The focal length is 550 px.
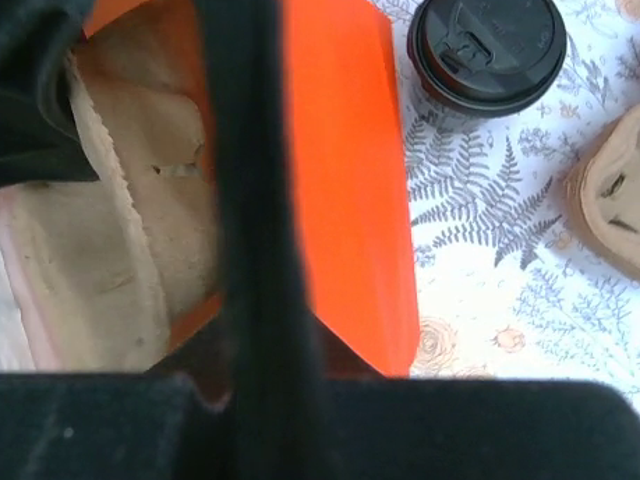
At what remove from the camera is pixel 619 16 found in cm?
42.3

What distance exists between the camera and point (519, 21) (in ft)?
1.038

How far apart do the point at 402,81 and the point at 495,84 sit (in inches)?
4.66

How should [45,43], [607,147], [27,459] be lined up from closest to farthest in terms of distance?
1. [27,459]
2. [45,43]
3. [607,147]

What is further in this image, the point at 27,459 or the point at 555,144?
the point at 555,144

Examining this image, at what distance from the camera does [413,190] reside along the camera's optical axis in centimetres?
41.0

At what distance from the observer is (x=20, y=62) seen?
0.097 m

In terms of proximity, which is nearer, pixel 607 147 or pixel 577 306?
pixel 607 147

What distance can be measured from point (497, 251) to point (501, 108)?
124mm

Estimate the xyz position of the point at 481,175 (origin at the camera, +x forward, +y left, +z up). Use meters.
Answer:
(0.411, -0.118, 0.048)

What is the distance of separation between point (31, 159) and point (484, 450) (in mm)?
162

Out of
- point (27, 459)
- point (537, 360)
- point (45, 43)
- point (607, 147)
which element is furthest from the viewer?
point (537, 360)

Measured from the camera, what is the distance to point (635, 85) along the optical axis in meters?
0.417

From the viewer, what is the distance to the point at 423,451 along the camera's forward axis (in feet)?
0.107

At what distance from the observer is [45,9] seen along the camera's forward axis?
0.079m

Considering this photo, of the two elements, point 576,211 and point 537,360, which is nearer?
point 576,211

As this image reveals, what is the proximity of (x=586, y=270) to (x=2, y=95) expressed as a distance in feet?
1.287

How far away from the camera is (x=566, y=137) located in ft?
1.357

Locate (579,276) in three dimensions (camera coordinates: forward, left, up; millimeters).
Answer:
(404, -182, -26)

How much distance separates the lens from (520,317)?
40.1cm

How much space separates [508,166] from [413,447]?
40.7 centimetres

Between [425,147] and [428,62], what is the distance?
100mm

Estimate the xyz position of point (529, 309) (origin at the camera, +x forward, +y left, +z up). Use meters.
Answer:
(0.402, -0.146, -0.048)
